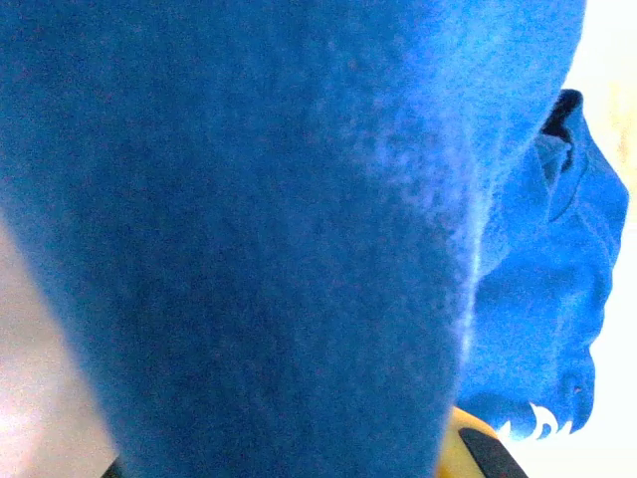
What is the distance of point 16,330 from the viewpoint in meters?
0.09

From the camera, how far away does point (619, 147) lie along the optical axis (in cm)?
31.6

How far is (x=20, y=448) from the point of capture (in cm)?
9.8

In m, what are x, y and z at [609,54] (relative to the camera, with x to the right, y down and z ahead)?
(0.214, -0.135, 0.278)

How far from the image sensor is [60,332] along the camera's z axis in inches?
3.93

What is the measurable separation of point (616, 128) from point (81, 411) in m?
0.39

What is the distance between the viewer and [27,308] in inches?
3.72

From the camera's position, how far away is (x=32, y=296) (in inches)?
3.73

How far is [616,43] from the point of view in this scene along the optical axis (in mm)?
282

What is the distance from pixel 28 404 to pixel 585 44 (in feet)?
1.12

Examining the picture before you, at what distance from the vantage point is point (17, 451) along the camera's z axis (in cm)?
9.7

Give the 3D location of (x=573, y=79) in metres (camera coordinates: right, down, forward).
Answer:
(0.169, -0.105, 0.249)

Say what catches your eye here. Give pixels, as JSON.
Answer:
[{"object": "t-shirt", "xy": [260, 240]}]
